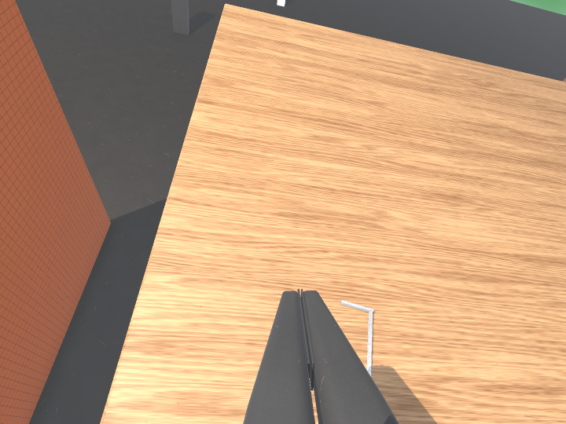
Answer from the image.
The camera sees the surface at (263, 148) at a depth of 13.2 inches.
The surface at (498, 407) sits 8.9 inches from the camera.
The Euclidean distance from the surface at (498, 407) to the hex key at (369, 330) measures 4.1 inches.
Between the hex key at (369, 330) and the surface at (14, 224), the one that comes first in depth is the hex key at (369, 330).
From the lens, the surface at (203, 316) is about 8.7 inches away.
